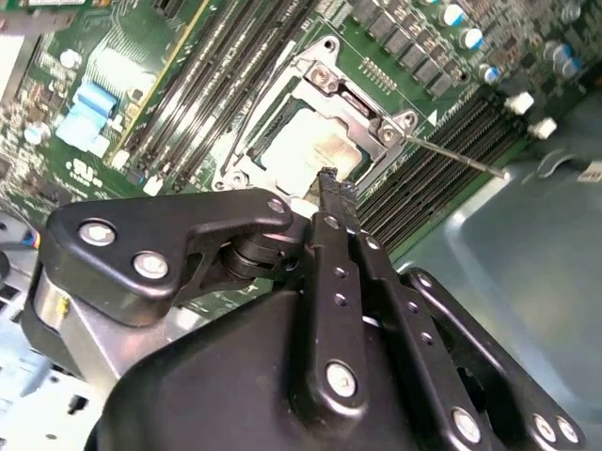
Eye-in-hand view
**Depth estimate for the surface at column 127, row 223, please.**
~7.6 centimeters

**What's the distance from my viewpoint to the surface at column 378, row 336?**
~8.9 centimeters

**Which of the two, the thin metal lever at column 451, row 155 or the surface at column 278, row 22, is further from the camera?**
the thin metal lever at column 451, row 155

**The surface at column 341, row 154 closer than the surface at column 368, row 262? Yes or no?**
no

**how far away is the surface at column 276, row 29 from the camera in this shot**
~17.1 centimeters

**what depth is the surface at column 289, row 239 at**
~11.1 centimeters

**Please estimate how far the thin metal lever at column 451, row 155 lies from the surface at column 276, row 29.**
~11.2 centimeters

